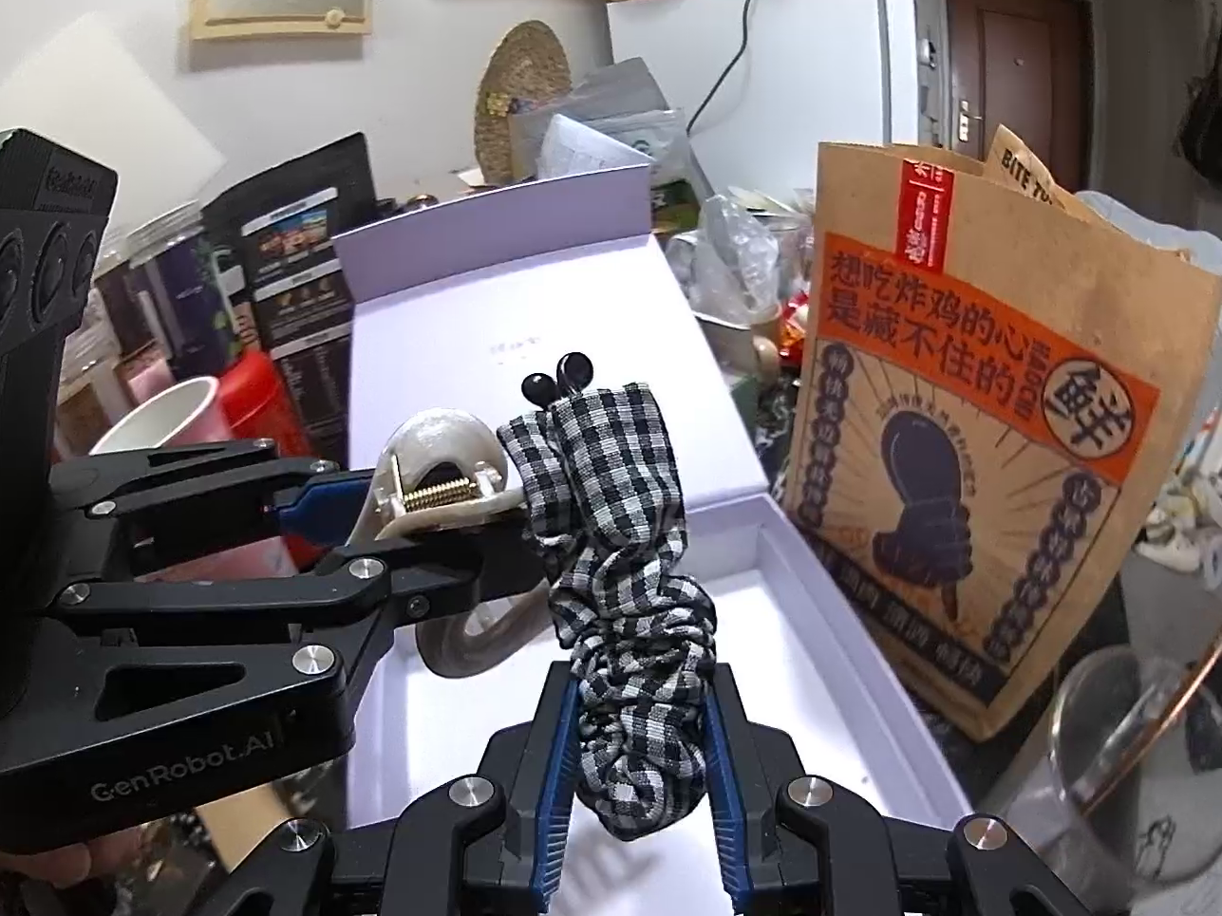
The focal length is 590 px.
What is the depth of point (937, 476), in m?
0.209
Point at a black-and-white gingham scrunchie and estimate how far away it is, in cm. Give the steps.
Pixel: (596, 469)
Edge pixels: (557, 626), (706, 592)
Size in pixels = sqrt((706 - 557)**2 + (626 - 592)**2) = 153 px
True size ~ 3.0 cm
Depth = focal length * true size / size in pixels = 590 * 3.0 / 153 = 11.6 cm
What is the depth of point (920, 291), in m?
0.179
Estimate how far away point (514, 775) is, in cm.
8.3
